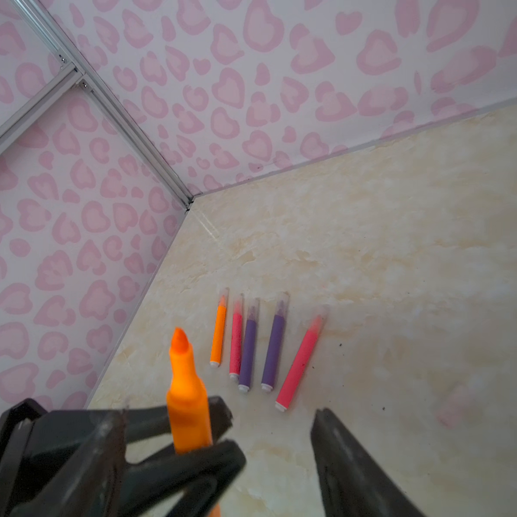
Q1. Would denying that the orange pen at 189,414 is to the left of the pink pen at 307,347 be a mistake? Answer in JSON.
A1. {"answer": "yes"}

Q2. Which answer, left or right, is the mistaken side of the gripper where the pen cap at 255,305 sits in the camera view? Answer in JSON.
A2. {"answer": "left"}

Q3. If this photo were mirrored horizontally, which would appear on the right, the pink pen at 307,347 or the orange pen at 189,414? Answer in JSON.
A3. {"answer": "the orange pen"}

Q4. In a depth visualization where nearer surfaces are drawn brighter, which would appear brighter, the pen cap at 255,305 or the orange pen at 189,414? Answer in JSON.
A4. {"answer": "the orange pen"}

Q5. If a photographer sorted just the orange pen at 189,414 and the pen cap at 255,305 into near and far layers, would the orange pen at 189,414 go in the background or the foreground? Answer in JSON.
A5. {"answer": "the foreground"}

